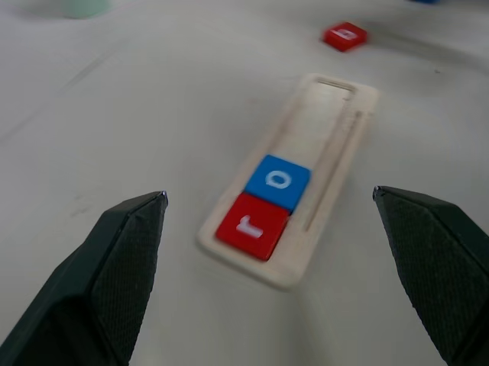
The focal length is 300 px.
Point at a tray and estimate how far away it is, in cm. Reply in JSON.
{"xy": [336, 130], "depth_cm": 21.9}
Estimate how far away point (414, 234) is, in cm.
7.9
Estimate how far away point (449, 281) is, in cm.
6.6
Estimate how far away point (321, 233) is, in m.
0.173
